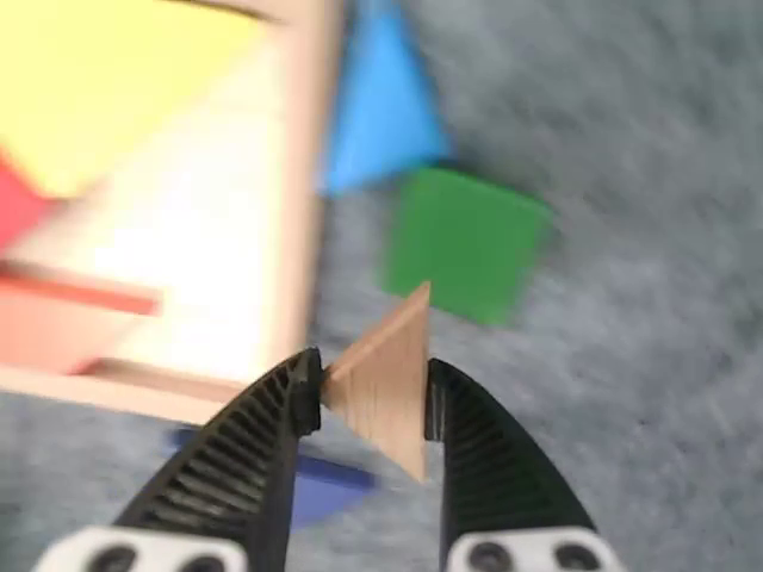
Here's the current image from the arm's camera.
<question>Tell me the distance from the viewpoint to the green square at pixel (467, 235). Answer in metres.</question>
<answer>~0.135 m</answer>
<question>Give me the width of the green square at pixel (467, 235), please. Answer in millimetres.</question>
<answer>~35 mm</answer>
